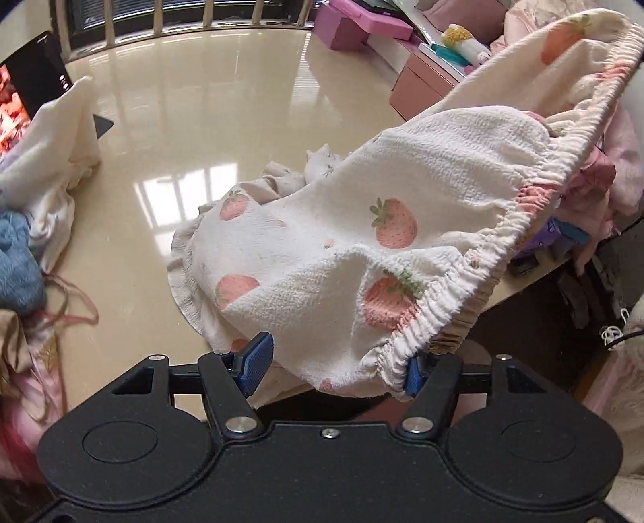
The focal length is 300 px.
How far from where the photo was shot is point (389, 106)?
1.679 ft

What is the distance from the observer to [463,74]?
0.384 m

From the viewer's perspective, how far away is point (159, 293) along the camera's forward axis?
0.835 ft

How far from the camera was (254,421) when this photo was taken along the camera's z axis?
0.198 feet

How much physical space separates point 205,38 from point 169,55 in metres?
0.121

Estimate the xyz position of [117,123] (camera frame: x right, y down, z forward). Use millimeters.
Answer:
(-324, -216, 334)

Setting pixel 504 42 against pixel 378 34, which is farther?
pixel 378 34

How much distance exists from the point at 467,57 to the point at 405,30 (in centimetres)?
18.9

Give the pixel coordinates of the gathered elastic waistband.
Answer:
(455,309)

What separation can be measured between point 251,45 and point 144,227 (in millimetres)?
514

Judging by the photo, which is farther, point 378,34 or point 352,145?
point 378,34

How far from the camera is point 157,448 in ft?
0.152

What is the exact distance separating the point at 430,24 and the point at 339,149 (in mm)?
435

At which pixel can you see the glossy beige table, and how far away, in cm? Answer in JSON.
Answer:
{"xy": [201, 100], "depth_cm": 39.4}

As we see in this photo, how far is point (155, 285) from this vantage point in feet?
0.843

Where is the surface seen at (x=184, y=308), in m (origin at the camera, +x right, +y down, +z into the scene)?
(-0.134, 0.040, 0.254)

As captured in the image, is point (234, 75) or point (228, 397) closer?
point (228, 397)

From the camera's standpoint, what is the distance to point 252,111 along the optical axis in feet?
1.332

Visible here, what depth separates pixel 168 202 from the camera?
300 millimetres
